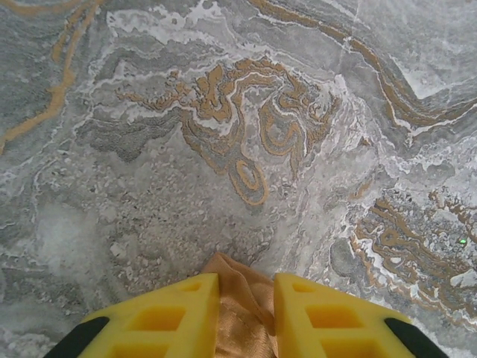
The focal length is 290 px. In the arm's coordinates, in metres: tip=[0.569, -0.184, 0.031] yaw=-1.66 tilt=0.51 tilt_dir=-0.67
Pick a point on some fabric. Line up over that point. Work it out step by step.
Fabric: pixel (246, 332)
Spot straight below the gripper: (246, 289)
Error right in the image ≈ 0.000 m
Error up in the image ≈ -0.014 m
Image right, in the arm's axes = (cos(yaw), sin(yaw)) = (cos(-1.66), sin(-1.66)) = (-0.089, -0.996)
Image up, in the arm's axes = (-sin(yaw), cos(yaw)) = (0.996, -0.089)
Move = error right × image right + error up × image up = 0.000 × (-0.089, -0.996) + (-0.014) × (0.996, -0.089) = (-0.014, 0.001) m
New position = tip + move = (0.569, -0.184) + (-0.014, 0.001) = (0.555, -0.183) m
Length of the move = √((-0.014)² + 0.001²) = 0.014 m
Lined up before moving (within 0.02 m)? 0.014 < 0.02, so yes
